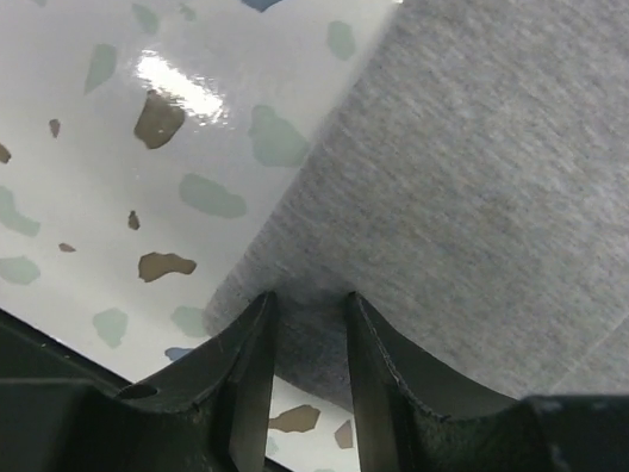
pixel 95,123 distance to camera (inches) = 5.3
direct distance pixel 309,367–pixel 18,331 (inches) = 4.0
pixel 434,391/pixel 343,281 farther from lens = pixel 343,281
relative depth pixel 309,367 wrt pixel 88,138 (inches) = 0.9
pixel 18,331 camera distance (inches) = 6.3
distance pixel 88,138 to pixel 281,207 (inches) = 2.4
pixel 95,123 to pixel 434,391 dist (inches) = 4.6
